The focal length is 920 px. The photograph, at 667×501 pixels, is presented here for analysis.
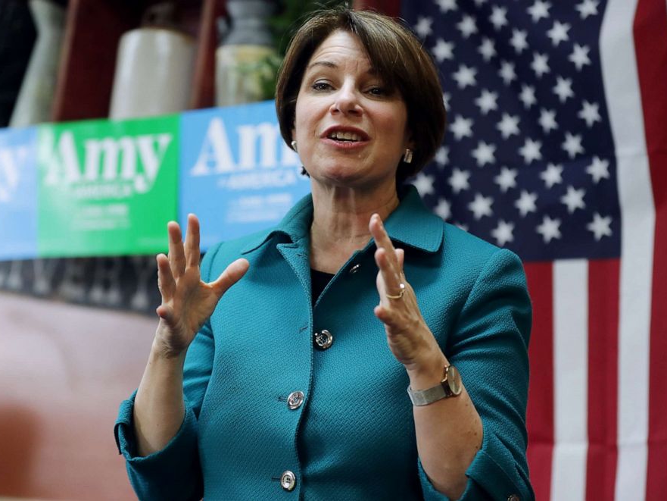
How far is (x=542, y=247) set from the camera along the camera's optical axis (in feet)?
7.78

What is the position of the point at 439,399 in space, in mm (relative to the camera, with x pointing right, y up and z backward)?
(138, -194, -1202)

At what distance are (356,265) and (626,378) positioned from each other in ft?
3.44

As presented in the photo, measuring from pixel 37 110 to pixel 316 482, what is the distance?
224cm

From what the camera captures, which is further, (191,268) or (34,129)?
(34,129)

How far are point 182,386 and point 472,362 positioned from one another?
1.53 feet

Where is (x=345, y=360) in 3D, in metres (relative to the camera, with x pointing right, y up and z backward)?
(0.02, -0.16, -1.38)

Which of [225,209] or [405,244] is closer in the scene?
[405,244]

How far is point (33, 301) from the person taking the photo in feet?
10.6

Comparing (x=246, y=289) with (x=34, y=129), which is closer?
(x=246, y=289)

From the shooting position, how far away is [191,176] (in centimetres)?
274

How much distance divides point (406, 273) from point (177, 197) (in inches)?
56.7

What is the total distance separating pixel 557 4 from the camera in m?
2.40

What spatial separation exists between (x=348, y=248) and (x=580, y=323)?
983 millimetres

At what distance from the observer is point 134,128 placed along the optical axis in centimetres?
286

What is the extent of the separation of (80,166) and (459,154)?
4.09 feet

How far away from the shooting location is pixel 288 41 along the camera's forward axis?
2.69 m

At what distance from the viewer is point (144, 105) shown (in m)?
2.96

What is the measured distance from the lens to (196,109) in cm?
284

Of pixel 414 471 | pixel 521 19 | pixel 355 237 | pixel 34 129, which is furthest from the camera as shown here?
pixel 34 129

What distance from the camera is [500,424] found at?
129 cm

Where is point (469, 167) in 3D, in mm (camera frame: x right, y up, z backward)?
(362, 219, -2453)

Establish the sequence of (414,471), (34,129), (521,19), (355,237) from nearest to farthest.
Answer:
(414,471) < (355,237) < (521,19) < (34,129)
